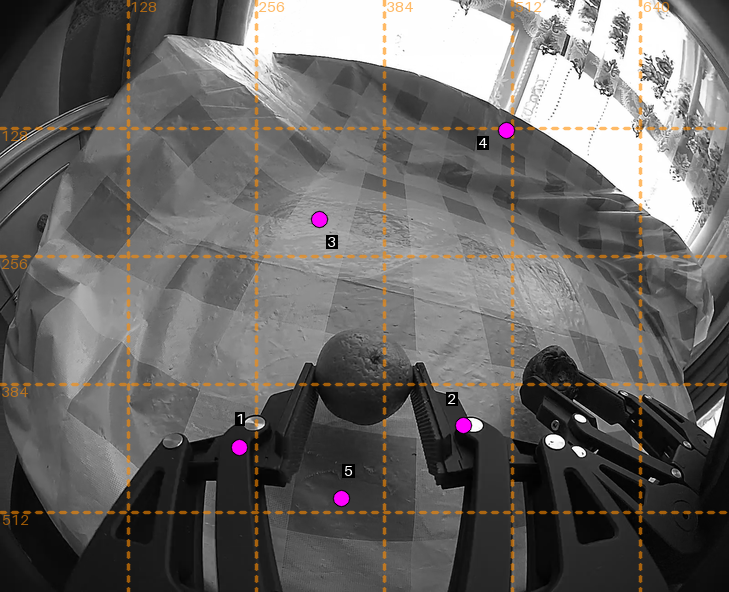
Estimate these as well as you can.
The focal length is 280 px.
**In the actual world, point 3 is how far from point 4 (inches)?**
18.1 inches.

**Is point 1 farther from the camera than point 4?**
No.

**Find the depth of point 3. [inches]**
9.9 inches.

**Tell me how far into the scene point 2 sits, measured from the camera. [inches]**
2.8 inches.

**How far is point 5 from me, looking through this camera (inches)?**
4.1 inches.

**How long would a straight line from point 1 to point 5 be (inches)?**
2.7 inches.

